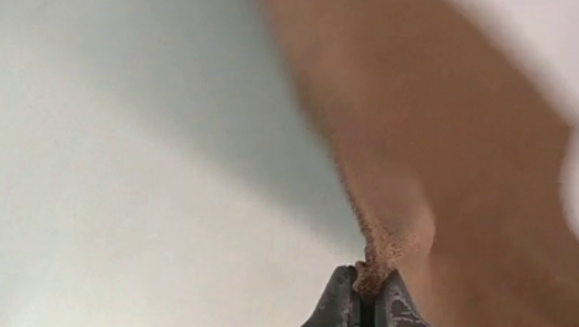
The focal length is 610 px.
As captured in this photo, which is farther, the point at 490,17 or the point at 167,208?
the point at 490,17

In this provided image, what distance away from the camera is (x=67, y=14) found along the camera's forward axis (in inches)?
14.45

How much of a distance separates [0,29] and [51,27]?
25 mm

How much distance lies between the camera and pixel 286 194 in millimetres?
438

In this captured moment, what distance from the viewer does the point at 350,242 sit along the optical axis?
466mm

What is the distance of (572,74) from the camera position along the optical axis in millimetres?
638

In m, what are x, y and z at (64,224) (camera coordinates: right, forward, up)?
(-0.124, 0.360, -0.035)

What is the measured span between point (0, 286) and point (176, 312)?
0.325 feet

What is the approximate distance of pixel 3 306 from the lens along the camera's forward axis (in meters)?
0.342

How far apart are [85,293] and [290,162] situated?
0.160 meters

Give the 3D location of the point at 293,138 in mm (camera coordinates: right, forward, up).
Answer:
(4, 443, 18)

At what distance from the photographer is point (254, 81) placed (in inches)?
16.86

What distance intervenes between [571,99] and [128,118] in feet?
1.562

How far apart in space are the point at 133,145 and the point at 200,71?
0.065m

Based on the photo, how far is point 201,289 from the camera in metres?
0.400

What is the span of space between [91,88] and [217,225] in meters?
0.112

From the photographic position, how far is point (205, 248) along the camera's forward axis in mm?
403

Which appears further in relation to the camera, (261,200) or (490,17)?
(490,17)

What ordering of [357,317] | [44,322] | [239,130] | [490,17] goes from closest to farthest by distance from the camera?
[357,317] < [44,322] < [239,130] < [490,17]

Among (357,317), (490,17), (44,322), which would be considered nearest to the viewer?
(357,317)

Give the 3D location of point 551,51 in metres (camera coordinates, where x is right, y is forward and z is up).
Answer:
(0.276, 0.617, 0.119)

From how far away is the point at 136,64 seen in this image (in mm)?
386

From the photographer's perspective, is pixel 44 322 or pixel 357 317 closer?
pixel 357 317
